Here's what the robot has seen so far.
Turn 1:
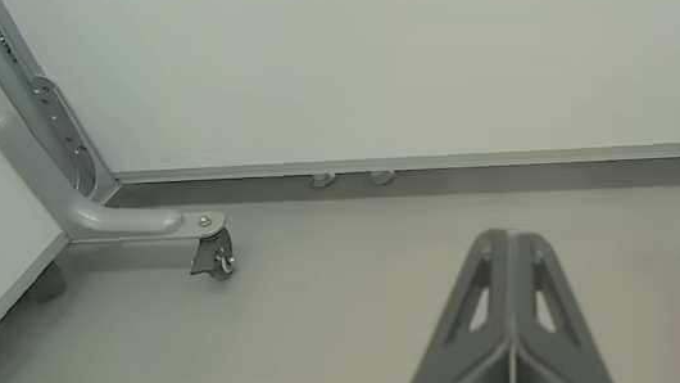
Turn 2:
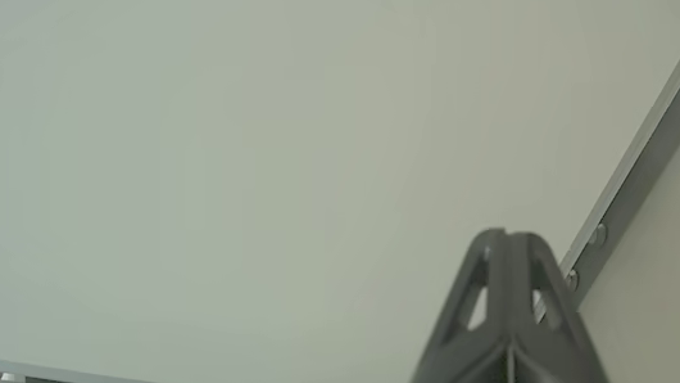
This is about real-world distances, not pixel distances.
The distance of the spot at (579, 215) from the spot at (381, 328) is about 33.0 centimeters.
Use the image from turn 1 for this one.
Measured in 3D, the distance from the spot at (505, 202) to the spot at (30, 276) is 59.9 centimeters.
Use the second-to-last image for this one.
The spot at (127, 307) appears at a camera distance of 89.3 centimeters.
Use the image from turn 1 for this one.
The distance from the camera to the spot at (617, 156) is 73.8 centimeters.
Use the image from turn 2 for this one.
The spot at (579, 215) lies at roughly 80.4 centimeters from the camera.
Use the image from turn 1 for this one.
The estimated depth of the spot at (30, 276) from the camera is 86.2 centimeters.
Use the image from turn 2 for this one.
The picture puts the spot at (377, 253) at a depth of 85.5 centimeters.
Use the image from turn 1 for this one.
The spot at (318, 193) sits 97.4 centimeters from the camera.
